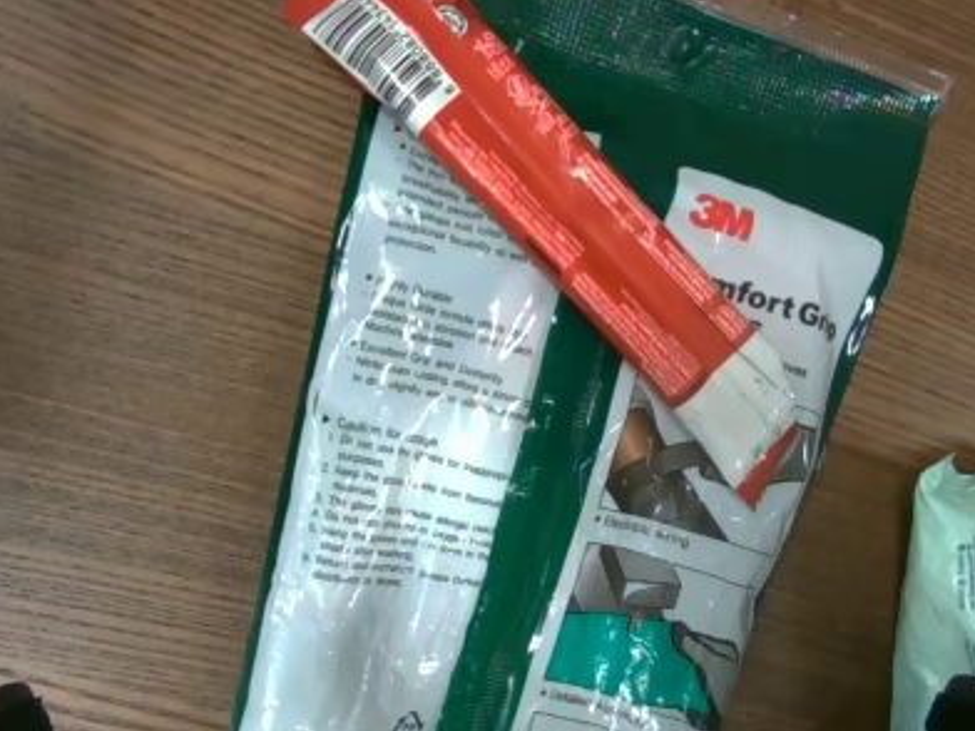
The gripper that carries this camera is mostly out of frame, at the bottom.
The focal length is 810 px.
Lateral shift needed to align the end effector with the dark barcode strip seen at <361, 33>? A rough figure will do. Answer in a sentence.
The side-to-side move that centers the gripper on the dark barcode strip seen at <361, 33> is 3 cm to the left.
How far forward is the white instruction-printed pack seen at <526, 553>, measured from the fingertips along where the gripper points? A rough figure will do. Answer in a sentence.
The forward offset of the white instruction-printed pack seen at <526, 553> from the gripper's fingertips along the gripper's axis is 10 cm.
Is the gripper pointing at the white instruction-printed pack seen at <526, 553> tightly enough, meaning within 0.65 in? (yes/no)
No.
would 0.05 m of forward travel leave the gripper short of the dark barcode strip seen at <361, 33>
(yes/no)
Yes.
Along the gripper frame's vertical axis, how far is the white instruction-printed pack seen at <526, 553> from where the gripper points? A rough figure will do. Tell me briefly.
It's 4 cm down in the gripper's frame.
